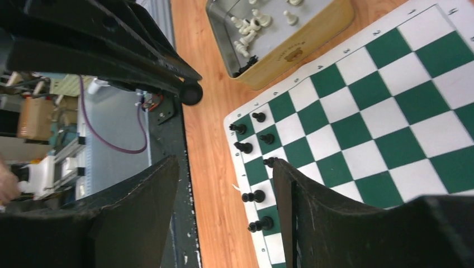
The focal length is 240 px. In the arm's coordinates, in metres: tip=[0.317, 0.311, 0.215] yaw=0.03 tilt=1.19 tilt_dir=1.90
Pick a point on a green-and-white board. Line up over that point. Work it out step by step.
Green-and-white board: pixel (369, 122)
Going straight down, the gripper lands at: (323, 172)
Offset right in the picture: about 0.059 m
Offset up in the picture: about 0.056 m
Picture right, in the arm's axes = (cos(yaw), sin(yaw)) = (cos(0.03), sin(0.03)) = (1.000, 0.030)
Picture up, in the arm's axes = (-sin(yaw), cos(yaw)) = (-0.030, 1.000)
Move = offset right * picture right + offset up * picture up = 0.059 * (1.000, 0.030) + 0.056 * (-0.030, 1.000) = (0.057, 0.058) m
New position = tip + move = (0.317, 0.311) + (0.057, 0.058) = (0.374, 0.369) m
Length of the move = sqrt(0.057^2 + 0.058^2) = 0.081 m
Lined up already (within 0.02 m)? 0.081 >= 0.02, so no
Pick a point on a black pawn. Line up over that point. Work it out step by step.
Black pawn: pixel (244, 147)
Going straight down, the gripper lands at: (323, 172)
Offset right in the picture: about -0.115 m
Offset up in the picture: about 0.042 m
Picture right, in the arm's axes = (cos(yaw), sin(yaw)) = (cos(0.03), sin(0.03)) = (1.000, 0.030)
Picture up, in the arm's axes = (-sin(yaw), cos(yaw)) = (-0.030, 1.000)
Move = offset right * picture right + offset up * picture up = -0.115 * (1.000, 0.030) + 0.042 * (-0.030, 1.000) = (-0.116, 0.039) m
New position = tip + move = (0.317, 0.311) + (-0.116, 0.039) = (0.201, 0.350) m
Length of the move = sqrt((-0.116)^2 + 0.039^2) = 0.122 m
Lined up already (within 0.02 m)? 0.122 >= 0.02, so no
